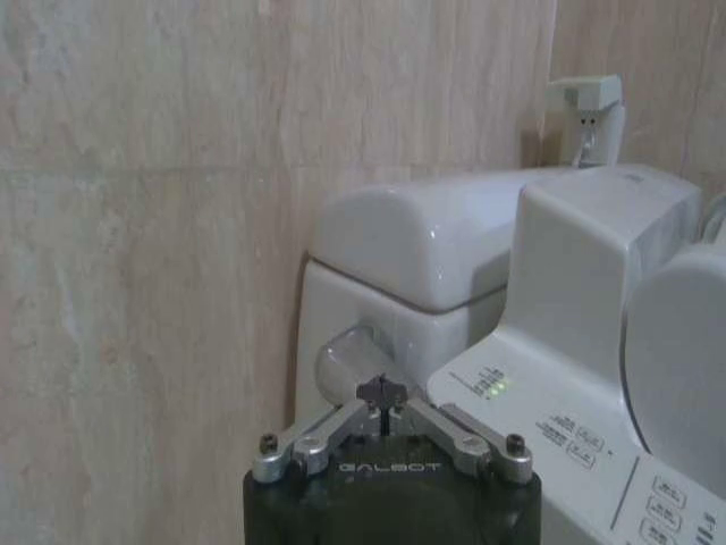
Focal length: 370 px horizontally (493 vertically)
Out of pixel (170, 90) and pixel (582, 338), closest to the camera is pixel (582, 338).
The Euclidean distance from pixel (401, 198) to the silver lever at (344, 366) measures 113 mm.
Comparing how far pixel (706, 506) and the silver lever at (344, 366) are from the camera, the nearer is pixel (706, 506).
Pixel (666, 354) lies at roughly 207 mm from the camera.
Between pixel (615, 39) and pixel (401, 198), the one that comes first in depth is pixel (401, 198).
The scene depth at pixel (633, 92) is 753 mm.
